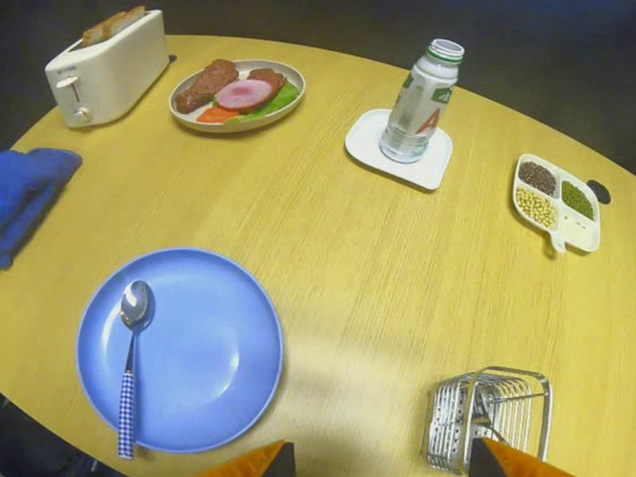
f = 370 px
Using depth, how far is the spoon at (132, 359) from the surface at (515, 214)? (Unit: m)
Approx. 0.483 metres

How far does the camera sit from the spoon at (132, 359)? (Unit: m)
Approx. 0.289 metres

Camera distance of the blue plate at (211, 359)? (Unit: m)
Approx. 0.306 metres

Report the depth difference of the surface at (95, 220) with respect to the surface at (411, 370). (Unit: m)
Approx. 0.078 metres

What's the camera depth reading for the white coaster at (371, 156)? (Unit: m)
Approx. 0.465 metres

